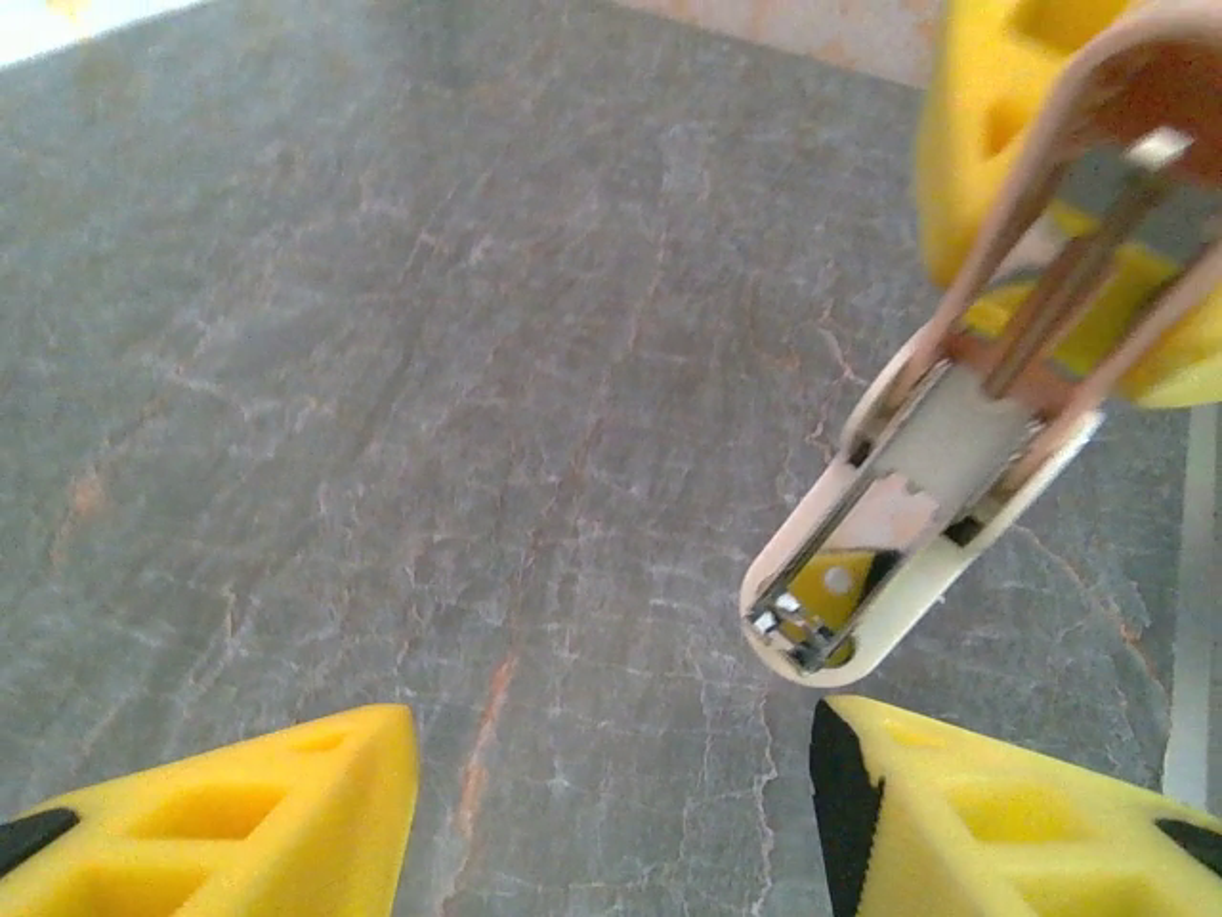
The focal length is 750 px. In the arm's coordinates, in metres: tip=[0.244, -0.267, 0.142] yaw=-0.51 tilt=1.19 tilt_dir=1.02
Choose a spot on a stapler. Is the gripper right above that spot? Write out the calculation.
Stapler: at (936, 497)
Where the gripper would land: below the picture
Gap right in the picture ≈ 0.049 m
Gap up in the picture ≈ 0.035 m
Picture right, in the arm's axes = (cos(yaw), sin(yaw)) = (cos(-0.51), sin(-0.51)) = (0.873, -0.488)
Picture up, in the arm's axes = (-sin(yaw), cos(yaw)) = (0.488, 0.873)
Move = gap right * picture right + gap up * picture up = 0.049 * (0.873, -0.488) + 0.035 * (0.488, 0.873) = (0.060, 0.007) m
Target = tip + move = (0.244, -0.267) + (0.060, 0.007) = (0.304, -0.260) m
Distance to move = sqrt(0.060^2 + 0.007^2) = 0.060 m
Lined up (within 0.02 m)? 0.060 >= 0.02, so no
